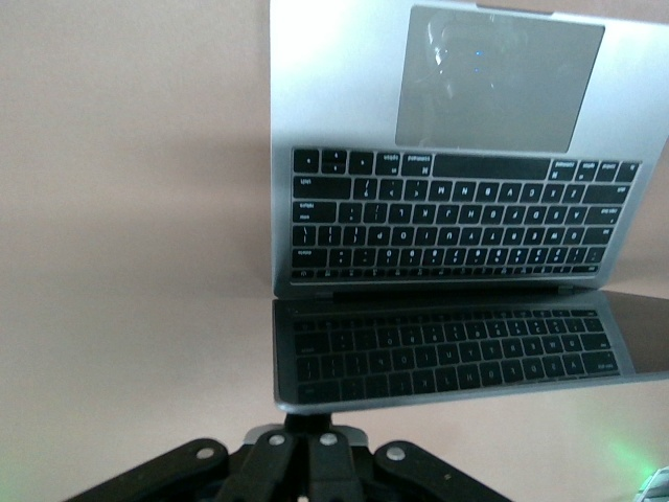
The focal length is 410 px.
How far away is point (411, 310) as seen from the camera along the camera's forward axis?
0.969 feet

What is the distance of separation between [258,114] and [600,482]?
616 mm

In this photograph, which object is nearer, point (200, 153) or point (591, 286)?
point (200, 153)

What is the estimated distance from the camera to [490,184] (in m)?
0.305

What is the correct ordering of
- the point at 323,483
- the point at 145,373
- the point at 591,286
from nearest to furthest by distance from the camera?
1. the point at 323,483
2. the point at 145,373
3. the point at 591,286

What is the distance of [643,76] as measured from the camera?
0.946 feet

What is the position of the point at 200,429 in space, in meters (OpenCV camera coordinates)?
(-0.128, 0.162, 0.375)

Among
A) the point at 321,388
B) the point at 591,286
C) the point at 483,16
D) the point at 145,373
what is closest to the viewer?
the point at 321,388

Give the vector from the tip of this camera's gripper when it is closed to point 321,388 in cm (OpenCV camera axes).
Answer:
(0.2, 0.7, 4.6)

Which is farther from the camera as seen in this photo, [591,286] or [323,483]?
[591,286]

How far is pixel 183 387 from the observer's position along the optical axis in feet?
1.150

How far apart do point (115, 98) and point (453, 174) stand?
229 mm

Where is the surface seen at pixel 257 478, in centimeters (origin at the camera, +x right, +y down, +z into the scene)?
(-1.9, 5.2, 9.4)

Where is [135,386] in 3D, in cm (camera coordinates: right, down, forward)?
(-17.2, 11.1, 34.3)

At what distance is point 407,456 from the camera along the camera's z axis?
0.107 m

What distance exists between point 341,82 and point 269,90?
0.152 feet

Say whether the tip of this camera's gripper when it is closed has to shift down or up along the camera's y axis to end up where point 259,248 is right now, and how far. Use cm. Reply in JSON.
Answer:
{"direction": "up", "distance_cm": 6.8}

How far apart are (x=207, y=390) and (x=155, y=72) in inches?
10.10

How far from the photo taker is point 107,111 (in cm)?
24.8

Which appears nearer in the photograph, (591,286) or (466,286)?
(466,286)

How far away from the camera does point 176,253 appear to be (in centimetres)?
29.6

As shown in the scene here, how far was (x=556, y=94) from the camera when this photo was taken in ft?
0.929

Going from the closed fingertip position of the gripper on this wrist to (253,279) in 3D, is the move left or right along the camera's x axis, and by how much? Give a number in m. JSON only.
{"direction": "left", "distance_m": 0.055}

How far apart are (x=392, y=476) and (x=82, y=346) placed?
0.306 meters

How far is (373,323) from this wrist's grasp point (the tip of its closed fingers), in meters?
0.114

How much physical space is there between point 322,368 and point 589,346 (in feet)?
0.638

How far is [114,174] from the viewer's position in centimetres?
26.5
